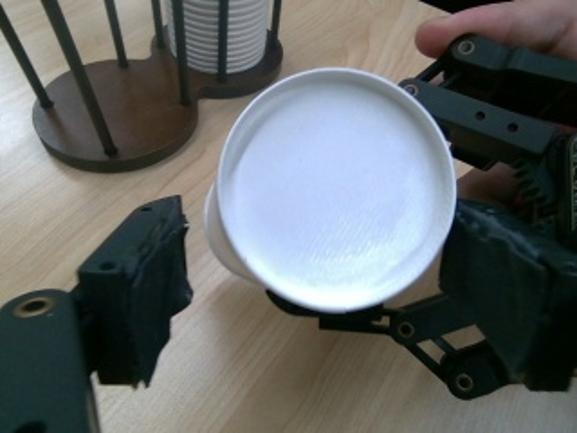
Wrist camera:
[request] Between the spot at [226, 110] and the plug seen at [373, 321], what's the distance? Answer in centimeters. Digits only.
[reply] not in this picture
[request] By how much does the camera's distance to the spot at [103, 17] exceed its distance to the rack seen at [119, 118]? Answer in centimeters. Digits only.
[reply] 9.2
